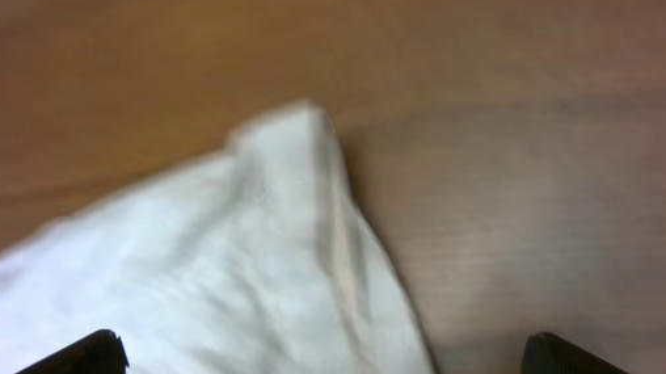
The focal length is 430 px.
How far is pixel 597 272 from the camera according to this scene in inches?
6.46

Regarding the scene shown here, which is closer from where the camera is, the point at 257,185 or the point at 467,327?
the point at 467,327

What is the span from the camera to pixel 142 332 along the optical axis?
0.227 m

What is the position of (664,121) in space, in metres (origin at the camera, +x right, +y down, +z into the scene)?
(0.132, -0.026, 0.172)

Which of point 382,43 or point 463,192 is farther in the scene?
point 382,43

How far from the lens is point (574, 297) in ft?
0.537

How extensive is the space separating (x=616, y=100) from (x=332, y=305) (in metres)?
0.151

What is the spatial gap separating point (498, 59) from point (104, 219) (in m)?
0.241

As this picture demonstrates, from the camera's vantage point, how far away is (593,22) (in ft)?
0.635

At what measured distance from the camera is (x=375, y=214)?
0.203 meters

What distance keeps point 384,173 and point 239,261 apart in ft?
0.284

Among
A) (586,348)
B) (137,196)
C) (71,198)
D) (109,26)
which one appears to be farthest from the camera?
(109,26)

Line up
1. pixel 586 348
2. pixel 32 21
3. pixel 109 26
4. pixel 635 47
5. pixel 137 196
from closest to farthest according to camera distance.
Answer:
pixel 586 348, pixel 635 47, pixel 137 196, pixel 109 26, pixel 32 21

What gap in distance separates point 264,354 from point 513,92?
6.65 inches

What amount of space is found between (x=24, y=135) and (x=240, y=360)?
0.847 feet

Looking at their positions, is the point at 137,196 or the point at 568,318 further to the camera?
the point at 137,196

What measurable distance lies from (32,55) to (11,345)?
0.768 feet

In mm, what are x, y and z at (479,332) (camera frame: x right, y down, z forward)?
(59, 59, 172)

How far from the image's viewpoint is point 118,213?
254 millimetres

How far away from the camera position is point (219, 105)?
25.8 cm

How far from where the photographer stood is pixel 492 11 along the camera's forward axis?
0.699ft

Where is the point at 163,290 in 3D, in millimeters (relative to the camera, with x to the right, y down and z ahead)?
(-93, 57, 229)

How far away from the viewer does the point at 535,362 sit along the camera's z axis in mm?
89
